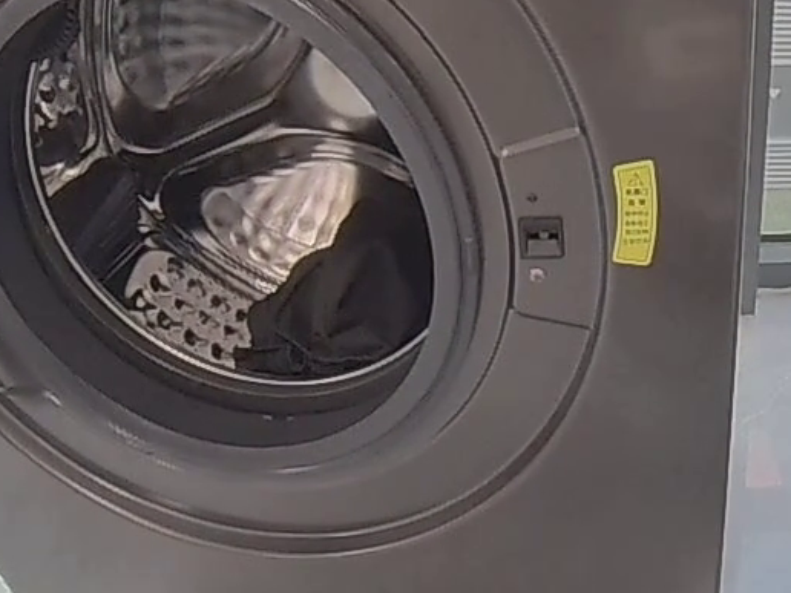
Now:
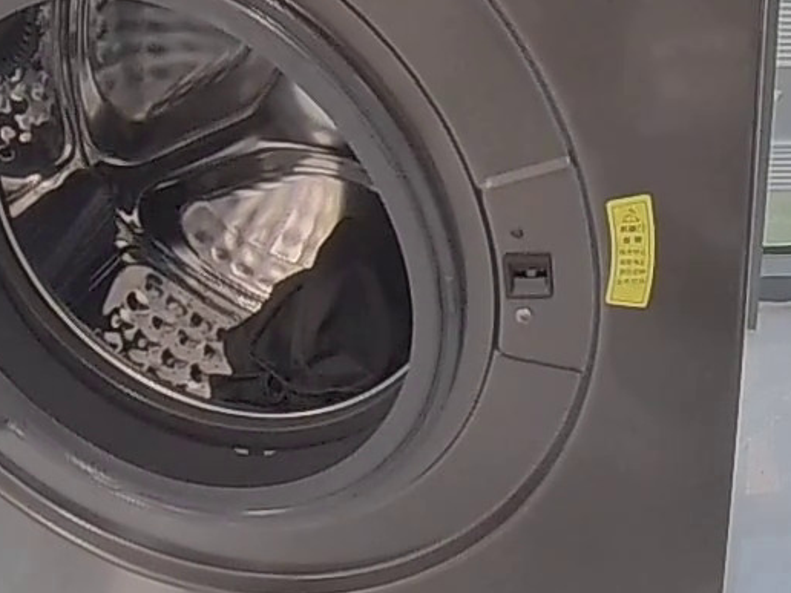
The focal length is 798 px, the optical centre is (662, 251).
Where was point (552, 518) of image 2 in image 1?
[562, 471]
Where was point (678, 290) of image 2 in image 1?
[677, 260]
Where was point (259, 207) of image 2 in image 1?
[275, 193]
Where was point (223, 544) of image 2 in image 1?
[247, 506]
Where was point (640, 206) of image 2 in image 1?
[643, 170]
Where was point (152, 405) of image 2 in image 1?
[181, 374]
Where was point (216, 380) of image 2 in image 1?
[239, 354]
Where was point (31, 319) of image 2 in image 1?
[66, 293]
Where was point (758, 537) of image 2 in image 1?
[757, 509]
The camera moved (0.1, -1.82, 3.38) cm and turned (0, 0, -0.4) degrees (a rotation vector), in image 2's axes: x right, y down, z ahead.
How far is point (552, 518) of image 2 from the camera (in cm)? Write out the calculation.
Match in image 1: (562, 471)
Lens distortion: too large to triangulate
Estimated depth ≈ 42.7 cm
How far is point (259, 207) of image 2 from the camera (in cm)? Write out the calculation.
Match in image 1: (275, 193)
Lens distortion: too large to triangulate
Estimated depth ≈ 63.9 cm
